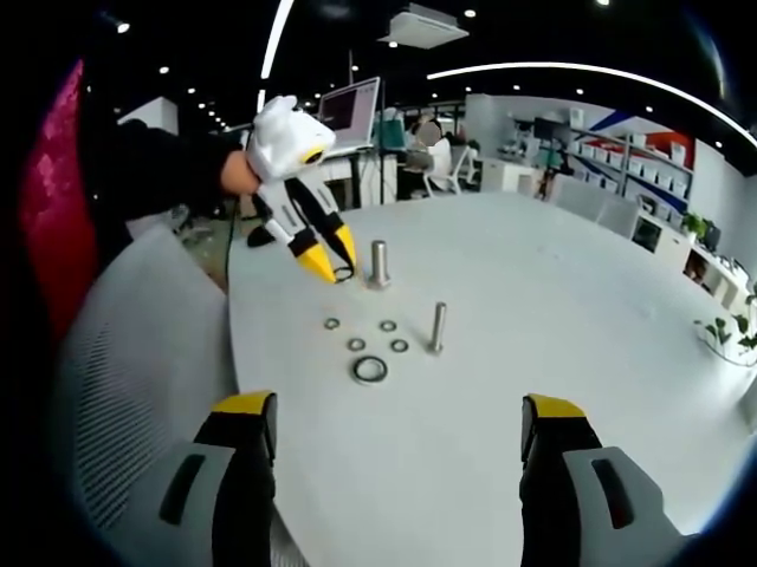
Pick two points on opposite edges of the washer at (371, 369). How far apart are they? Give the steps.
Actual size ≈ 3.4 cm
Opposite edges: (351, 369), (387, 369)
Size in the image = 387 − 351 = 36 px
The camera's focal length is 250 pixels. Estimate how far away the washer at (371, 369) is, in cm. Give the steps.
Depth = focal length × actual size ÷ size in the image = 250 × 3.4 ÷ 36 = 23.6 cm
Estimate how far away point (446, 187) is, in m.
2.258
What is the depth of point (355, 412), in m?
0.194
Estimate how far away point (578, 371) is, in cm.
21.2
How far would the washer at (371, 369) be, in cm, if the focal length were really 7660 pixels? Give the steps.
Depth = focal length × actual size ÷ size in the image = 7660 × 3.4 ÷ 36 = 723.4 cm
